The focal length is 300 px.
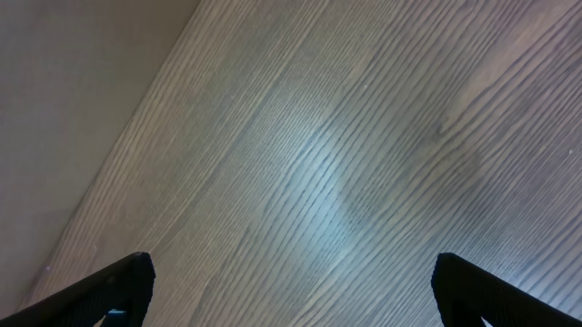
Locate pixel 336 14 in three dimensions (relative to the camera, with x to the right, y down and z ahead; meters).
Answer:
(0.062, -0.189, 0.377)

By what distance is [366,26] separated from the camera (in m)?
0.368

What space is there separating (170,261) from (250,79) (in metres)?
0.291

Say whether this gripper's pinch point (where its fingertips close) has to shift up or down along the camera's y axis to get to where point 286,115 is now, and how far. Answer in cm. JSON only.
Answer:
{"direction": "up", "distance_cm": 9.7}

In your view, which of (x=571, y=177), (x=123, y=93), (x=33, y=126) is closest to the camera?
(x=571, y=177)

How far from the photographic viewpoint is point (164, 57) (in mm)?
437

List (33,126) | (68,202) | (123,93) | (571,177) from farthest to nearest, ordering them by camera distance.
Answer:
(68,202)
(123,93)
(33,126)
(571,177)

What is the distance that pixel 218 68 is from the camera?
418 millimetres

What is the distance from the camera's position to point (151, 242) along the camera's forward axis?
0.446m

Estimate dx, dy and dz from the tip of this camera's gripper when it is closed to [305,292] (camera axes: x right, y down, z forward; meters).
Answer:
(0.022, 0.137, 0.292)

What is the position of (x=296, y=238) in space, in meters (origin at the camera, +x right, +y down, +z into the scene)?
(0.010, 0.100, 0.389)

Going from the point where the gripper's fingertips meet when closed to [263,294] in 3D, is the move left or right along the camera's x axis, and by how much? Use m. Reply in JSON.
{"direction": "left", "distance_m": 0.034}

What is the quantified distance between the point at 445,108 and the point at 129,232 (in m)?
0.477

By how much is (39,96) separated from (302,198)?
0.326 m

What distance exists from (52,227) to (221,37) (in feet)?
1.308

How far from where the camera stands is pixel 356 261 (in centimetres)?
37.0

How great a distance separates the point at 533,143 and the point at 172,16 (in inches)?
18.72

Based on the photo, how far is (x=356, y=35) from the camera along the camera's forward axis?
14.59 inches

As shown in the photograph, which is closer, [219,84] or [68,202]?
[219,84]

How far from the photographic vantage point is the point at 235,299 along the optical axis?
1.349 ft

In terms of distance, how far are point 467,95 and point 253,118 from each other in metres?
0.265

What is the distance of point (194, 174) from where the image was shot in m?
0.428

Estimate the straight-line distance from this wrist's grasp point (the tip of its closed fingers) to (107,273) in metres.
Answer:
0.051

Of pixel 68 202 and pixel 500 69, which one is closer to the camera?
pixel 500 69

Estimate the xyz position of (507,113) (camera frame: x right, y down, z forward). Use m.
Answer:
(0.247, -0.054, 0.328)

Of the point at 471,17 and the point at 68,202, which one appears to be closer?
the point at 471,17

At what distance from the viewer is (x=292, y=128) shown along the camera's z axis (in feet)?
1.284
